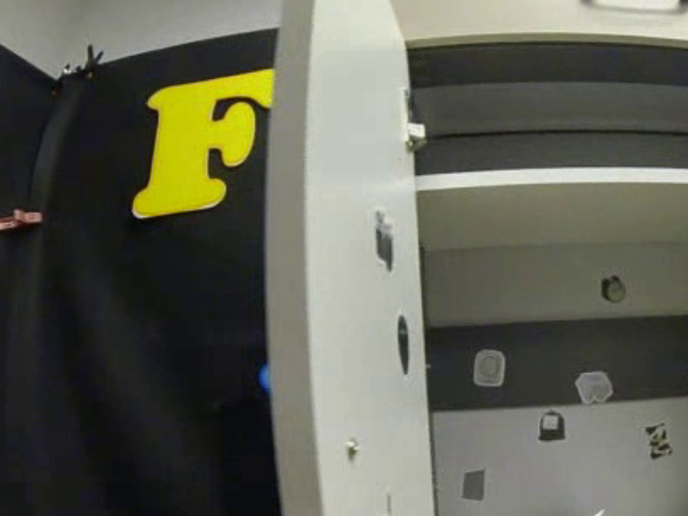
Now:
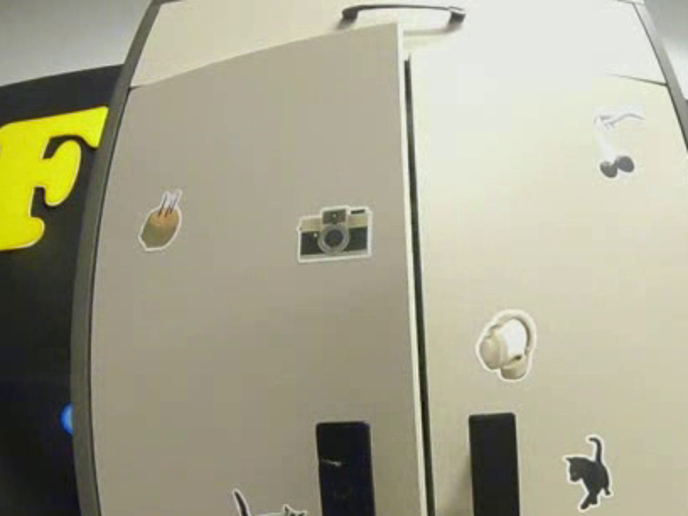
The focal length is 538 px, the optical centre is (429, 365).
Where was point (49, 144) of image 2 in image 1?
[217, 106]
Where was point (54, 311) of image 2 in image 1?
[246, 271]
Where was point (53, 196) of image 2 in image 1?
[230, 157]
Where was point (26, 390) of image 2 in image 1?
[216, 353]
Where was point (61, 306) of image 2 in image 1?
[253, 265]
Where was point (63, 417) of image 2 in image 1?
[260, 378]
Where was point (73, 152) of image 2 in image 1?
[245, 113]
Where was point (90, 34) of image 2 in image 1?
[229, 0]
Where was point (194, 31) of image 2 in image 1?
out of view
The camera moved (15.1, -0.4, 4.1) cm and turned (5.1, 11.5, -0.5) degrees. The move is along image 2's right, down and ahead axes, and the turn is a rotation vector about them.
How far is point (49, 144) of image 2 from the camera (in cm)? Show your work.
Same point in image 1: (217, 106)
Lens distortion: too large to triangulate
Depth ≈ 74.0 cm
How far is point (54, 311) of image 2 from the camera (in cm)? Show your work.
Same point in image 1: (246, 271)
Lens distortion: too large to triangulate
Depth ≈ 71.6 cm
